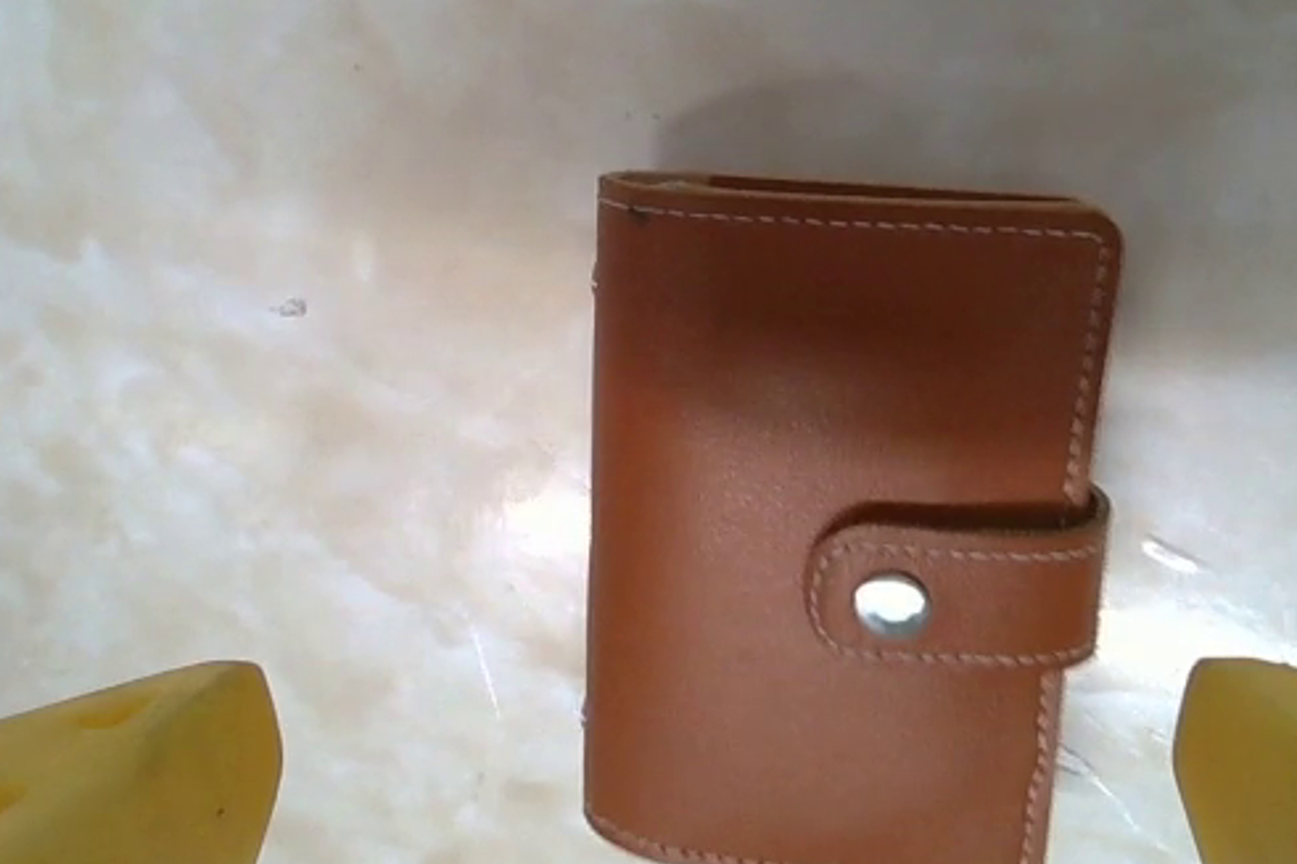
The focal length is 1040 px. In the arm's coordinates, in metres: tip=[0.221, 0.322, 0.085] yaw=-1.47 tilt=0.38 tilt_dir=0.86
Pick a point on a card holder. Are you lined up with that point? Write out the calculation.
Card holder: pixel (854, 516)
Where the gripper would land: (824, 515)
Error right in the image ≈ 0.004 m
Error up in the image ≈ 0.000 m
Image right, in the arm's axes = (cos(yaw), sin(yaw)) = (cos(-1.47), sin(-1.47)) = (0.101, -0.995)
Image up, in the arm's axes = (-sin(yaw), cos(yaw)) = (0.995, 0.101)
Move = error right × image right + error up × image up = 0.004 × (0.101, -0.995) + 0.000 × (0.995, 0.101) = (0.000, -0.004) m
Target = tip + move = (0.221, 0.322) + (0.000, -0.004) = (0.221, 0.318) m
Distance to move = √(0.000² + (-0.004)²) = 0.004 m
Lined up (within 0.02 m)? 0.004 < 0.02, so yes
